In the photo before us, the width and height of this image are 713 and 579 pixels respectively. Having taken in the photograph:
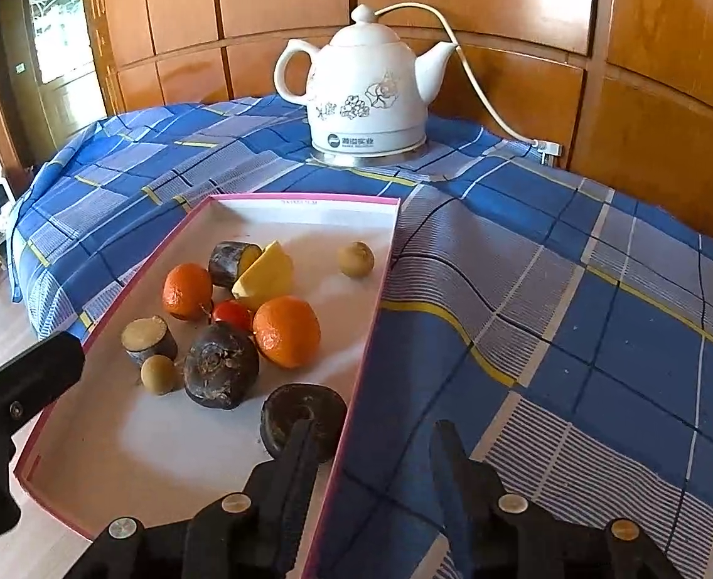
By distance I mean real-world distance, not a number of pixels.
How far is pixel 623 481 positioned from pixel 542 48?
507mm

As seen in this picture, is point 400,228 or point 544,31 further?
point 544,31

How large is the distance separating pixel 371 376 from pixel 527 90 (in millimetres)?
460

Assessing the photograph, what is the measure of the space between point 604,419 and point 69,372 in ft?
0.88

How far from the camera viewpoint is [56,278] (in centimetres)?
31.8

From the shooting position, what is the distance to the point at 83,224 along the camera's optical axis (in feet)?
1.36

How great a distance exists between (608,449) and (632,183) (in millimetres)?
412

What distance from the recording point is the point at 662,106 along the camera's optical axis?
0.33 meters

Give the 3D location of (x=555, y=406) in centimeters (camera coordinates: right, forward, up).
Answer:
(11.8, 20.0, -6.8)

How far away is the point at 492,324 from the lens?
250 mm

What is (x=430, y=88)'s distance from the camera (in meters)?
0.41

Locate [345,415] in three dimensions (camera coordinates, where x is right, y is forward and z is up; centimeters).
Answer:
(-0.6, 17.9, -6.1)

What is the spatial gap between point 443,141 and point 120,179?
50.6 centimetres

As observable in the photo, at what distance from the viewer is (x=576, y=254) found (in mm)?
307

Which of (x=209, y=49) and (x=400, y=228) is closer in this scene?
(x=400, y=228)

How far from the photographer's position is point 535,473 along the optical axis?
6.65 inches

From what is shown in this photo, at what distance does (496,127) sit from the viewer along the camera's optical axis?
51.2 cm

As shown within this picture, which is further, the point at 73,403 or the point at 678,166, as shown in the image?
the point at 678,166

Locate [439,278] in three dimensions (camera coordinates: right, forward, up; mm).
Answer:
(56, 255, 8)

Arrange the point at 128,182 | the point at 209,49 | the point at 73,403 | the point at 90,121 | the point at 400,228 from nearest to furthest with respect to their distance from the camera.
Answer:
the point at 73,403 < the point at 400,228 < the point at 128,182 < the point at 209,49 < the point at 90,121

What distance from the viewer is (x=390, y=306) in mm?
255

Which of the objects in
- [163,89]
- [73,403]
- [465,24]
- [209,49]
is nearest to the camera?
[73,403]

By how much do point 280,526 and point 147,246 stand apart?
35.0cm
